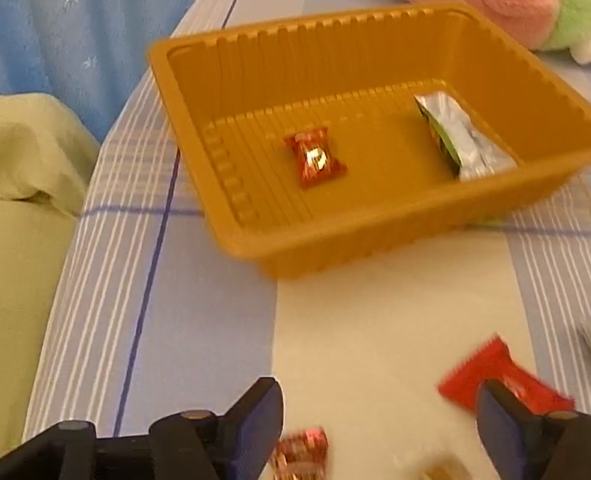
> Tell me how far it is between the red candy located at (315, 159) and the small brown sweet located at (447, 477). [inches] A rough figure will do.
~9 in.
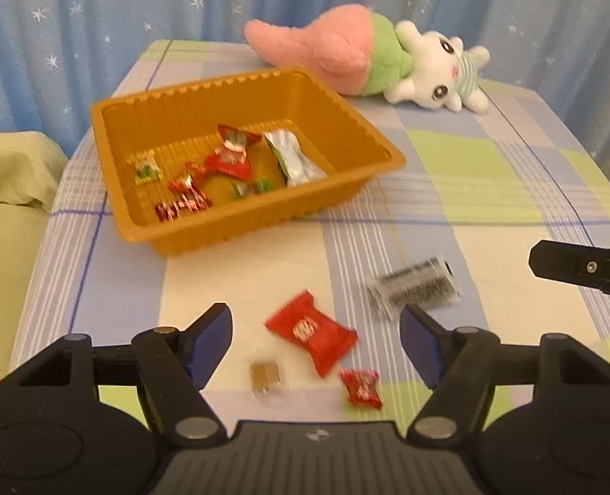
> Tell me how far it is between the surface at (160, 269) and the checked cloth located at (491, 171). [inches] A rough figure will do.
~17 in.
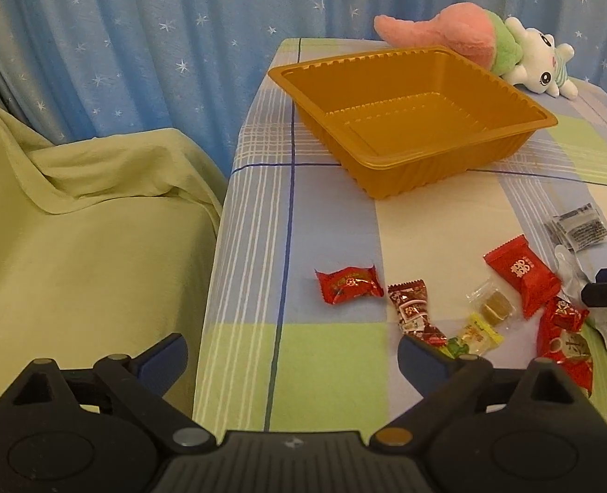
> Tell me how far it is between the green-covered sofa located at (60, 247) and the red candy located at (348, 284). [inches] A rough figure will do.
~33 in.
